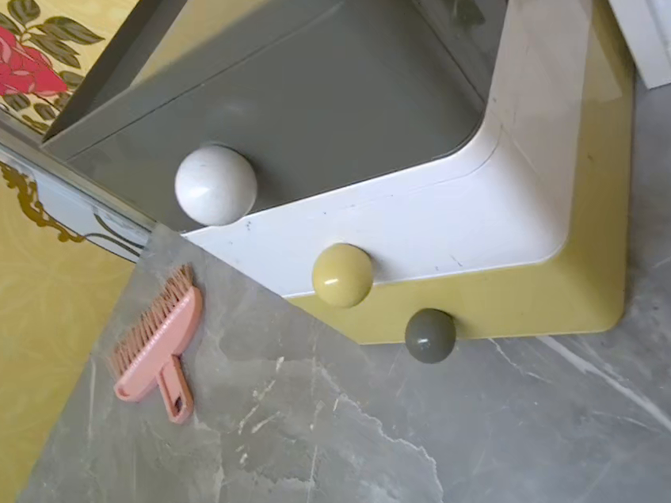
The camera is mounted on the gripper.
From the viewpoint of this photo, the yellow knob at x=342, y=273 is 25 centimetres away.
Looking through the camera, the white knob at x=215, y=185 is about 21 centimetres away.
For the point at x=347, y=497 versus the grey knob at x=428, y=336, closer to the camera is the grey knob at x=428, y=336.
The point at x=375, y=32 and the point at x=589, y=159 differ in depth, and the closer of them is the point at x=375, y=32.
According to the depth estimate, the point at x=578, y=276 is 23 centimetres from the camera.
